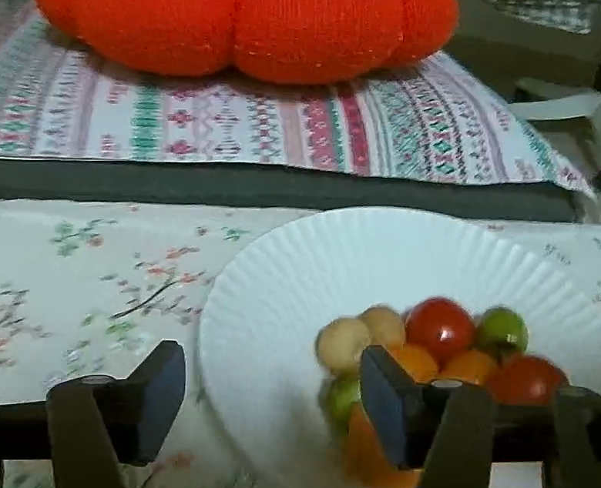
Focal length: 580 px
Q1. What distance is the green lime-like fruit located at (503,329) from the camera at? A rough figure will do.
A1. About 275 mm

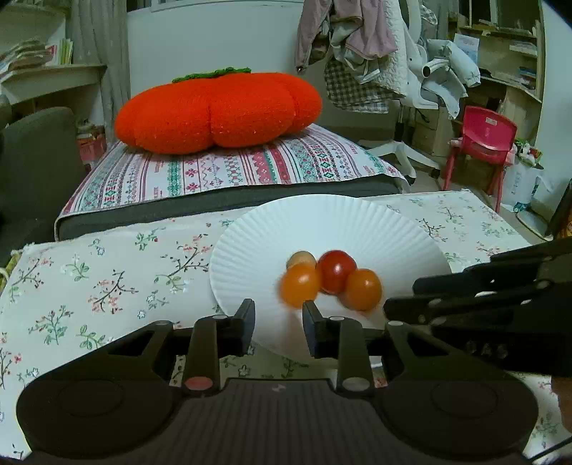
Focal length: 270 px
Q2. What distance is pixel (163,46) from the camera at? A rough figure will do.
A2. About 1248 mm

